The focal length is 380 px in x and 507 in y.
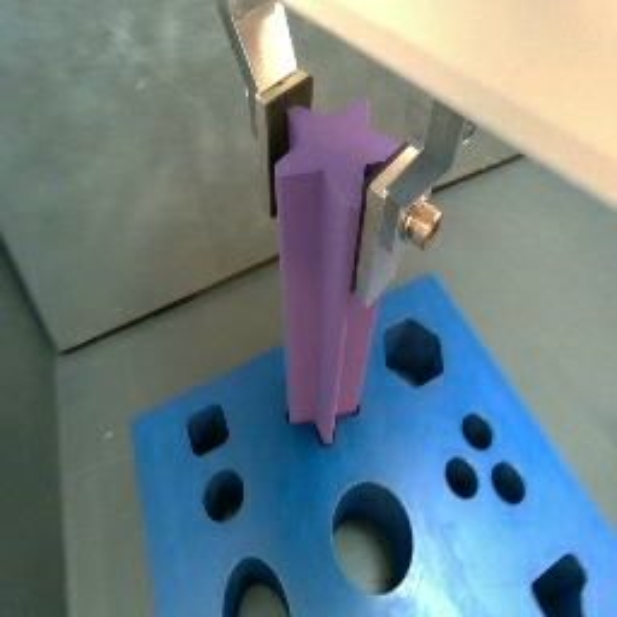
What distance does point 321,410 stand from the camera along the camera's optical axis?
0.659 feet

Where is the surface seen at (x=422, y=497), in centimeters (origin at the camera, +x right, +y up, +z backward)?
(6.8, -7.8, -21.0)

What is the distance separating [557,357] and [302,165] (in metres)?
0.29

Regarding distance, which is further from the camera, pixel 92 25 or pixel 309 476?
pixel 92 25

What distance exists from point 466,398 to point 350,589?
11.4 centimetres

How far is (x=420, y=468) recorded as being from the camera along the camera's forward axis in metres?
0.22

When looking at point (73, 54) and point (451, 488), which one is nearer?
point (451, 488)

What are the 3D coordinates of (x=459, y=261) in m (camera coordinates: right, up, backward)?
(0.156, 0.037, -0.371)

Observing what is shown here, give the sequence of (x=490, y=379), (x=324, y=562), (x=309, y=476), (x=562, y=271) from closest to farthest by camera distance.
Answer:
1. (x=324, y=562)
2. (x=309, y=476)
3. (x=490, y=379)
4. (x=562, y=271)

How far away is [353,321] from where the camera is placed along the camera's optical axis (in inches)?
6.42

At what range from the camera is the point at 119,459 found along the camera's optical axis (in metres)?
0.27

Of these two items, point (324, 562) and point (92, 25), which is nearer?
point (324, 562)

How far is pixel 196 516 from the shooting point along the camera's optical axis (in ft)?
0.67

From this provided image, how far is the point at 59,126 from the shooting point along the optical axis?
11.58 inches

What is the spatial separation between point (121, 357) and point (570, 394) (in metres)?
0.36

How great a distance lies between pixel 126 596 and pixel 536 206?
1.525ft

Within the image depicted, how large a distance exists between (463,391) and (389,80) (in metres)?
0.27

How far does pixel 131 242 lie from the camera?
0.33 m

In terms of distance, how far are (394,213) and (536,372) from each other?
265mm

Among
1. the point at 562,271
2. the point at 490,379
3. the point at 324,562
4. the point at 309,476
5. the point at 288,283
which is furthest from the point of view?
the point at 562,271

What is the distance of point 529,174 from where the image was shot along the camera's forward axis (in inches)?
17.41

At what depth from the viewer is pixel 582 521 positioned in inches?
7.96

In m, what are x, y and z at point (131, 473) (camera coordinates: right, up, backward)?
(-0.121, -0.087, -0.267)
